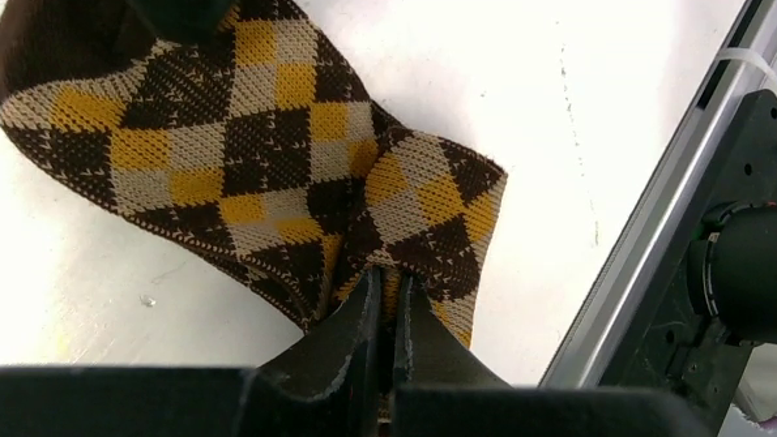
Prompt: Align with the knit at (242, 145): left or right?
Response: Left

Prompt: What's the camera's distance to the knit at (242, 145)?
Response: About 146 mm

